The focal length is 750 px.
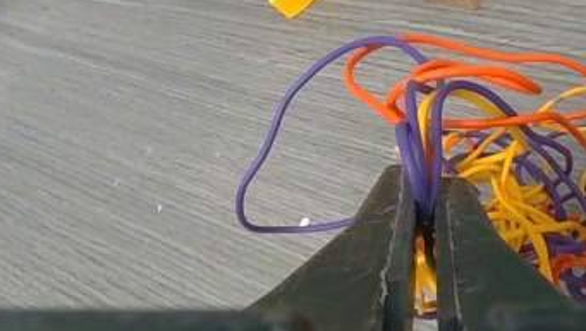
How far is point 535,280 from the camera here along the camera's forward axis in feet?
0.289

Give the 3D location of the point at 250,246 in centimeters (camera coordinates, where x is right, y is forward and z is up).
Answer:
(-1.6, 31.4, -3.2)

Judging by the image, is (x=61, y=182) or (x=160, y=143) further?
(x=61, y=182)

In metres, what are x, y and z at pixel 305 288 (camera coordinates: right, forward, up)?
(0.002, 0.090, -0.014)

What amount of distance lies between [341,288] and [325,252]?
1.4 cm

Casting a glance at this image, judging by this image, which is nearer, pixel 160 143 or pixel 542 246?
pixel 542 246

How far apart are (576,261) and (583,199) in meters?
0.020

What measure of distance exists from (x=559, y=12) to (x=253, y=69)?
144 mm

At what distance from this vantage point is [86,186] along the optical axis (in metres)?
0.387

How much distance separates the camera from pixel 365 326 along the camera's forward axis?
7.4 centimetres

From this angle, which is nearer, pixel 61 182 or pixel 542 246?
pixel 542 246

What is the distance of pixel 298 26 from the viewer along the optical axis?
0.339m

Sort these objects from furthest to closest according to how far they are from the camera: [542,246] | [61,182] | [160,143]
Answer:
1. [61,182]
2. [160,143]
3. [542,246]

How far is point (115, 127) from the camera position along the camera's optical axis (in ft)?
1.277

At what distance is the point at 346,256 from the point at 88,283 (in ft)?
0.928

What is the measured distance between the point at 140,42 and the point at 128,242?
0.108 metres

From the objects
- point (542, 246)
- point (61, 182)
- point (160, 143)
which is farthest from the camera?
point (61, 182)

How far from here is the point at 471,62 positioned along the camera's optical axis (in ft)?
0.909

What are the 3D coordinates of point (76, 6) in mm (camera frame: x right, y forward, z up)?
(-120, 446, 92)

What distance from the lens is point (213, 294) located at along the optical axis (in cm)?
31.8

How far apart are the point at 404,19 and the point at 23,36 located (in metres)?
0.259

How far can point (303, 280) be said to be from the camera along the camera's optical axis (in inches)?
3.68

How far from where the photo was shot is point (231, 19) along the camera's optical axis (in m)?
0.367
